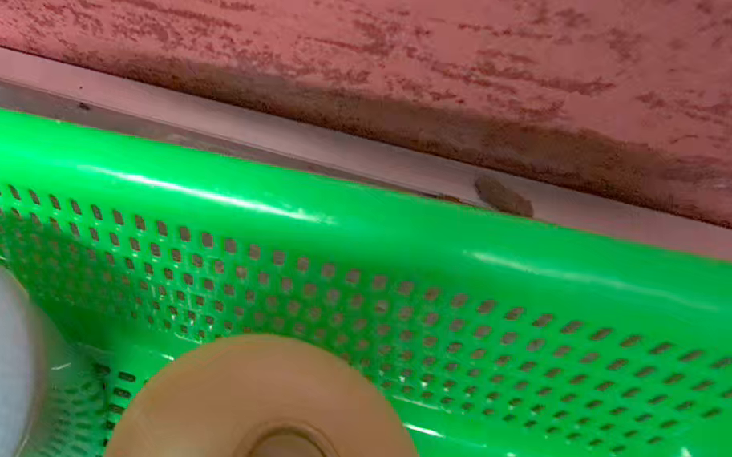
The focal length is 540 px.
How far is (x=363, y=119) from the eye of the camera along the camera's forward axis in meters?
0.296

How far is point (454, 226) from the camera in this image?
0.154 metres

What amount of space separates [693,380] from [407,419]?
0.283ft

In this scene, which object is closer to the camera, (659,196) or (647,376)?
(647,376)

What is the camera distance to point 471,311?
16.7 centimetres

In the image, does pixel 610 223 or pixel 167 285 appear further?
pixel 610 223

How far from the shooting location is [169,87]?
0.300 metres

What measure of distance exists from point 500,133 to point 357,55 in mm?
77

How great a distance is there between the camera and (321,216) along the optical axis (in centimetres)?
15.0

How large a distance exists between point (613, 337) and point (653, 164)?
14.8 cm

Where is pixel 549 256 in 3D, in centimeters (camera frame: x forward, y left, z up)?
(15.7, -4.3, -0.7)

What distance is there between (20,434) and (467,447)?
16.6 centimetres

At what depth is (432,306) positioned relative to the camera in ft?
0.550

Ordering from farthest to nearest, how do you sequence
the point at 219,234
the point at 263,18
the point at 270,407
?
the point at 263,18
the point at 219,234
the point at 270,407

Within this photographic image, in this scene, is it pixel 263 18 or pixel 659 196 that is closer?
pixel 263 18

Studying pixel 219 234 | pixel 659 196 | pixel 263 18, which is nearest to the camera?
pixel 219 234

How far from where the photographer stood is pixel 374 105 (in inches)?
11.35

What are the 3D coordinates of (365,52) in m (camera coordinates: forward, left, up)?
(0.261, 0.004, 0.073)

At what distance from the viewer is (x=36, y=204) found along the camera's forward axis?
0.505 ft

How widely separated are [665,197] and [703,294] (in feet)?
0.536

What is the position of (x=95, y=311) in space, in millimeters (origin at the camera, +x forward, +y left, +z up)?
(200, 110, -31)

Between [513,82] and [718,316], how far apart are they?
0.431ft

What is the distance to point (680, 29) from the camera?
0.776 ft
